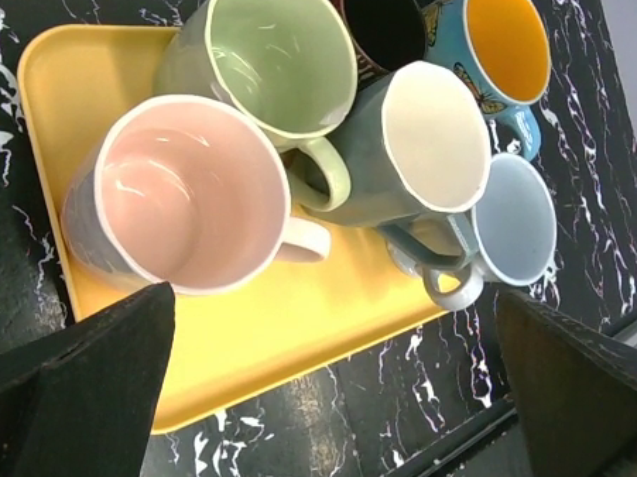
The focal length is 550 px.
Could you tell me how far to the left or right the pink mug located at column 178, row 199 is from the fingers?
A) 0.093 m to the left
B) 0.093 m to the right
A
The pink mug located at column 178, row 199: still ahead of the fingertips after they advance 0.27 m in the direction they face?
A) Yes
B) No
B
Is my end effector aligned on the butterfly mug located at column 486, row 26 inside 0.05 m?
A) No
B) Yes
A
Is the gripper more to the left than the yellow tray located at column 301, row 318 is?
A) No
B) Yes
A
please estimate depth for the yellow tray located at column 301, row 318
A) 0.231 m
B) 0.358 m
B
